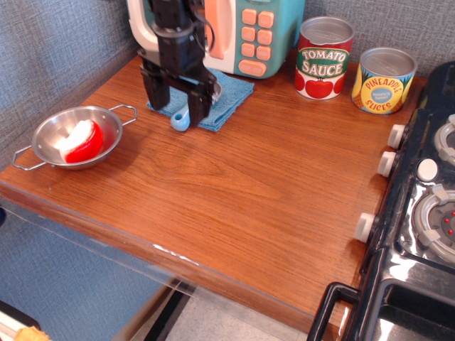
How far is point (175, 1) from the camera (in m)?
0.396
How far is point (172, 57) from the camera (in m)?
0.439
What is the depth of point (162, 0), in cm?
39.9
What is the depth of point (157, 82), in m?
0.488
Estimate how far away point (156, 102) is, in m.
0.503
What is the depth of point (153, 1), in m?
0.401
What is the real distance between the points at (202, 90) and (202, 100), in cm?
1.2
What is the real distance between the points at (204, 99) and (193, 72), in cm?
3.1
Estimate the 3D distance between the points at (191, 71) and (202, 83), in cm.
1.6
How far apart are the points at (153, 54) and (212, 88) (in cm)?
8.1
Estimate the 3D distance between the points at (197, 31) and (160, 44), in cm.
4.1
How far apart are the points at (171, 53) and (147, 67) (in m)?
0.054
